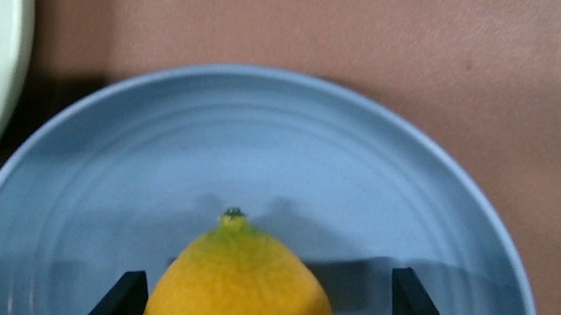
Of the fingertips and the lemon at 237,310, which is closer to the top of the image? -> The fingertips are closer to the top edge than the lemon at 237,310.
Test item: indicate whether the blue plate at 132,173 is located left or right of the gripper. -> It's left for the blue plate at 132,173.
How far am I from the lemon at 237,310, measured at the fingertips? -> Distance is 5.8 cm.
